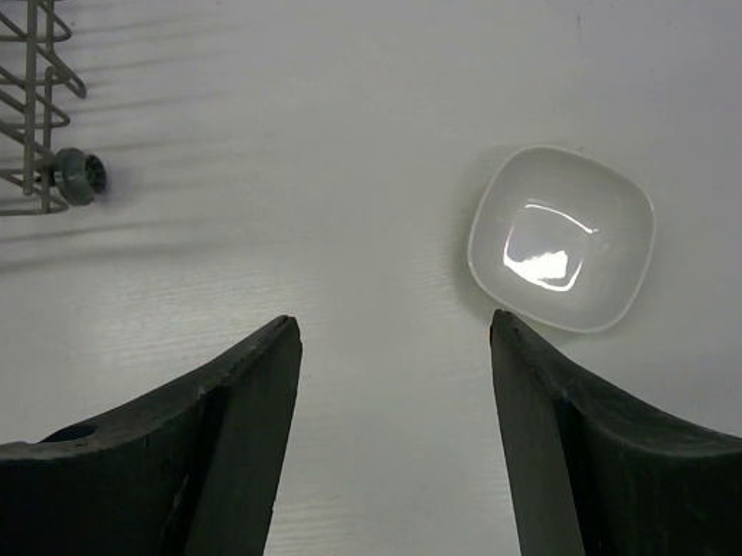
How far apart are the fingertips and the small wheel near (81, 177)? 27.8 centimeters
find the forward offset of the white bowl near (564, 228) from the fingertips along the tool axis 17.3 centimeters
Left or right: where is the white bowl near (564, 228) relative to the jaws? right
